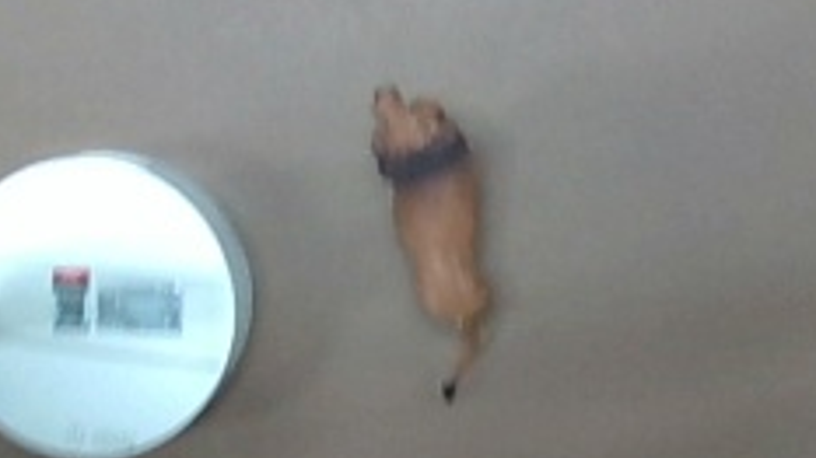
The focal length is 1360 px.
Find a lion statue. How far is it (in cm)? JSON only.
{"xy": [439, 232], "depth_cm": 50.5}
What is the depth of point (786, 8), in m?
0.530
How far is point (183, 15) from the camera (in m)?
0.544
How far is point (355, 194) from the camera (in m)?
0.546
